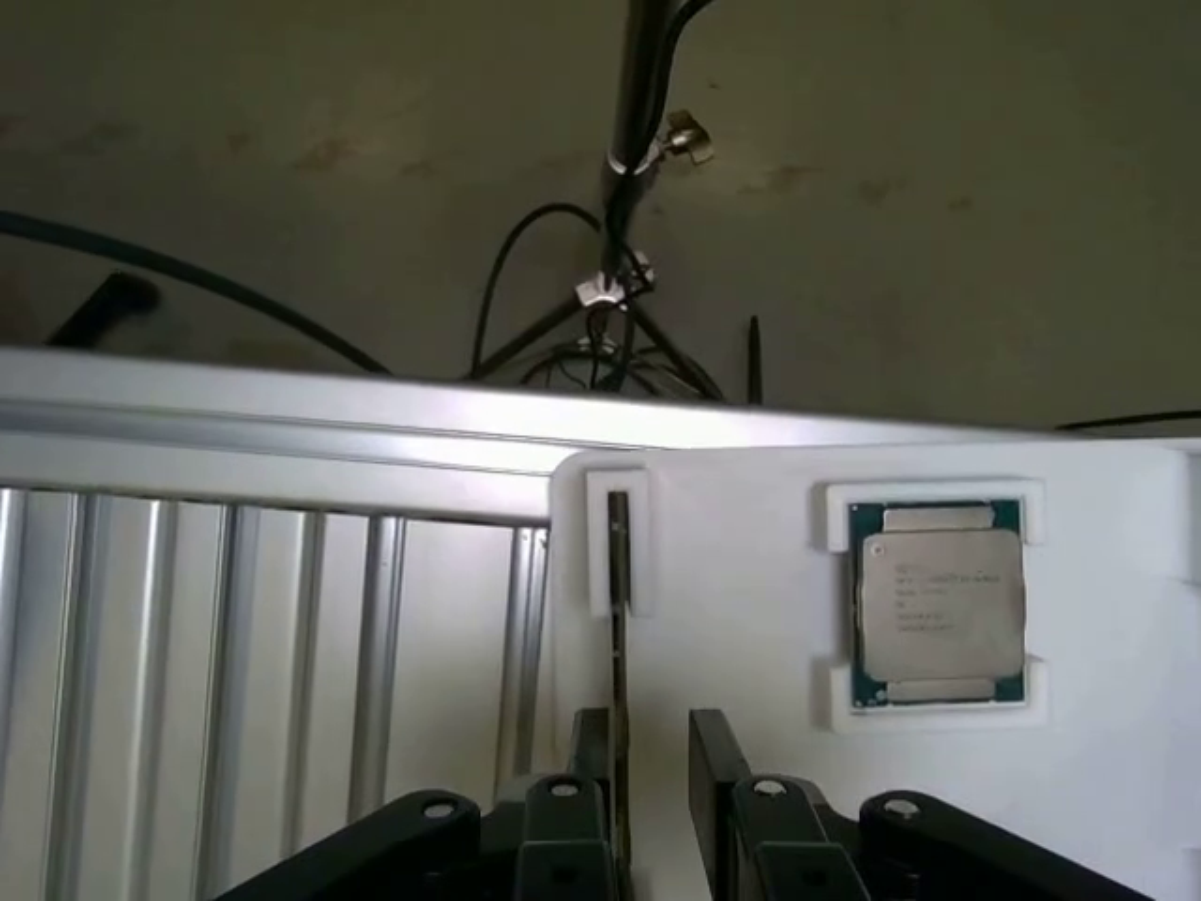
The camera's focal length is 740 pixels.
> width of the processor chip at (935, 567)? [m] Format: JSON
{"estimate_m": 0.043}
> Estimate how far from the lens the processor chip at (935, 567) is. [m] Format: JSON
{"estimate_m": 0.185}
